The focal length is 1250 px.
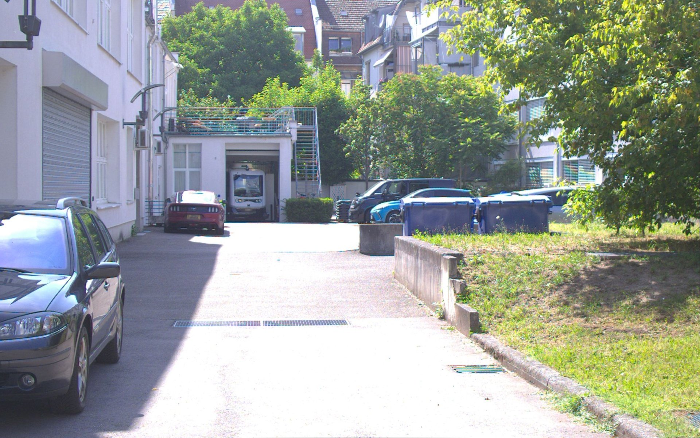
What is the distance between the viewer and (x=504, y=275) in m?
14.7

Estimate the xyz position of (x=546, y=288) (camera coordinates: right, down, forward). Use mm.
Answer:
(2235, 818, 14023)

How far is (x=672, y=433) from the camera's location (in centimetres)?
743

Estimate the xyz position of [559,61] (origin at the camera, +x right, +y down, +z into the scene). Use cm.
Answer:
(270, -194, 1595)

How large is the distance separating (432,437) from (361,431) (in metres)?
0.47

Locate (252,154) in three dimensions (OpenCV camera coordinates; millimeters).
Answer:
(-4735, -2940, 62144)

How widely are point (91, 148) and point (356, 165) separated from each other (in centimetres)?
4290

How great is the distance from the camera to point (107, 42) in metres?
27.6

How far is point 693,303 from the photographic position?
1260 cm

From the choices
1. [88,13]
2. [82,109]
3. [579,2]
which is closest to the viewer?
[579,2]

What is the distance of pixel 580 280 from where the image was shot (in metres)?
14.1

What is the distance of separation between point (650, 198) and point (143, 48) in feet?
79.8

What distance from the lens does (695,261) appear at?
14.3 m

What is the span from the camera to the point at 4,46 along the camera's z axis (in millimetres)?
15535

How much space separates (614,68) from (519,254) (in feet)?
8.27

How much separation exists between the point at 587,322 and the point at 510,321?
36.4 inches

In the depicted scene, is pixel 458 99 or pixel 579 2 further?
pixel 458 99

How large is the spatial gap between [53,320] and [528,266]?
8.03 metres

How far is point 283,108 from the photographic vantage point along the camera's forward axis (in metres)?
69.5

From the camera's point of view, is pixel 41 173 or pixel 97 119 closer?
pixel 41 173

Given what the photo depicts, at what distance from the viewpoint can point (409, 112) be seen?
63.4m

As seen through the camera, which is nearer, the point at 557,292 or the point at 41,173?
the point at 557,292

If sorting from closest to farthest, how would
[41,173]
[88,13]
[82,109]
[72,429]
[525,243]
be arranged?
[72,429], [525,243], [41,173], [82,109], [88,13]
